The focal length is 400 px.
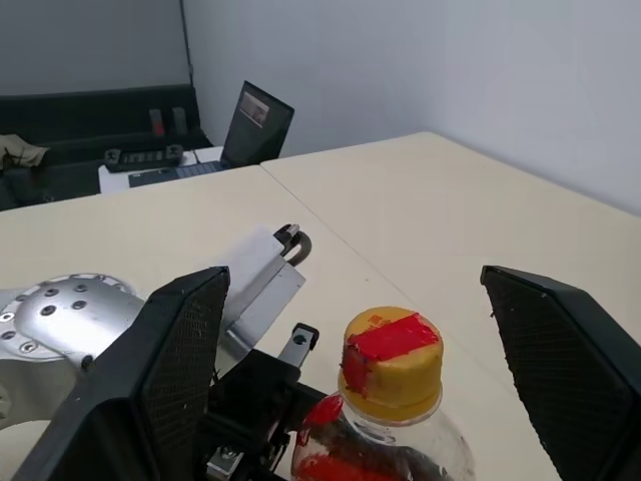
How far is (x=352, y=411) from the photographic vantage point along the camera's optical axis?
115 mm

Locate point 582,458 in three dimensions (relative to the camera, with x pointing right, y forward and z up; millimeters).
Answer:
(45, 66, -37)

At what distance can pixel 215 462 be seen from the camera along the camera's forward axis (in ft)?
0.505

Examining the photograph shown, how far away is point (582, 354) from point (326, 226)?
18.49 inches

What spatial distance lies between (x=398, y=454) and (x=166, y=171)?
98.6 cm

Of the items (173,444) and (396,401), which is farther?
(396,401)

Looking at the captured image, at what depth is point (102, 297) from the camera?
18.9 cm

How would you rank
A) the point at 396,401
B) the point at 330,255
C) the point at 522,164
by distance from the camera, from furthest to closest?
1. the point at 522,164
2. the point at 330,255
3. the point at 396,401

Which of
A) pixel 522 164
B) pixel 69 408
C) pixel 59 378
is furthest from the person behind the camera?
pixel 522 164

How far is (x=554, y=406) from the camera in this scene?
0.073 metres

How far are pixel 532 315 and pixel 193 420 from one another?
71 mm

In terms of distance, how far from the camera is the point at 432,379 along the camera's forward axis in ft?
0.349

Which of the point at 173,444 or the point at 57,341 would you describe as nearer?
the point at 173,444

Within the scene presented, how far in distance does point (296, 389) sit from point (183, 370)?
4.71 inches

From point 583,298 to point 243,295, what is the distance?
114mm

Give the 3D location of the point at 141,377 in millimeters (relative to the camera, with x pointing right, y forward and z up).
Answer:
(-26, 58, -20)

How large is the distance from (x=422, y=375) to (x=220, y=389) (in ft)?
0.334

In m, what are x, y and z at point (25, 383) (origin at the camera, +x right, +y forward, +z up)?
(-0.124, 0.168, -0.061)

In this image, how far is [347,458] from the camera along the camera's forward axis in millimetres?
116

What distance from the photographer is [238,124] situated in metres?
0.977

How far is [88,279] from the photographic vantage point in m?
0.200

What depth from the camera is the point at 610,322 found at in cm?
6.8
